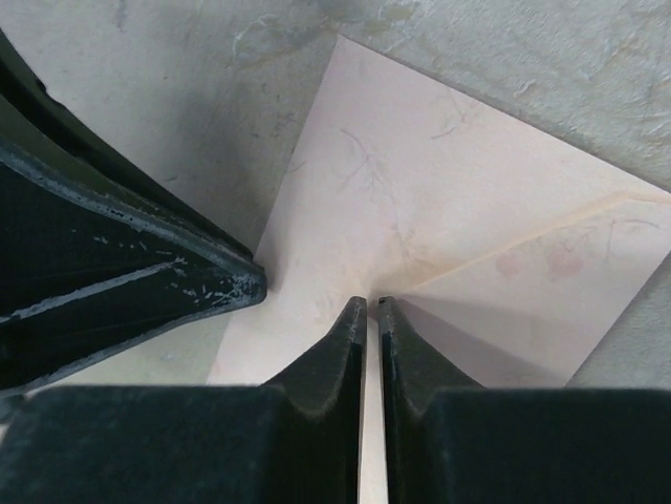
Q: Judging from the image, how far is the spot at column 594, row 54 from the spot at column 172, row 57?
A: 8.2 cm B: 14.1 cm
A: B
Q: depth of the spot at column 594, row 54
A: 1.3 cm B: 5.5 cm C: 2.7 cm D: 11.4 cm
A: D
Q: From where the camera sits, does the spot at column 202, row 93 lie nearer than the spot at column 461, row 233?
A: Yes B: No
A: B
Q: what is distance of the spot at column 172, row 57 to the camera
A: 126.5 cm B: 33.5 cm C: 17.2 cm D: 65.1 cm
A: C
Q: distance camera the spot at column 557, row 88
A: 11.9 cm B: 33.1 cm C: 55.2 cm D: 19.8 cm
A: A
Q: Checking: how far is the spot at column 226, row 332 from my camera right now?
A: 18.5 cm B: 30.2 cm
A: A
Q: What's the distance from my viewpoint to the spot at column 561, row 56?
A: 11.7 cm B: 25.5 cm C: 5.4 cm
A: A
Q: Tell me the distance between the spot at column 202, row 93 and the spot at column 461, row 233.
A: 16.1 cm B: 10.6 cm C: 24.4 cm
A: B
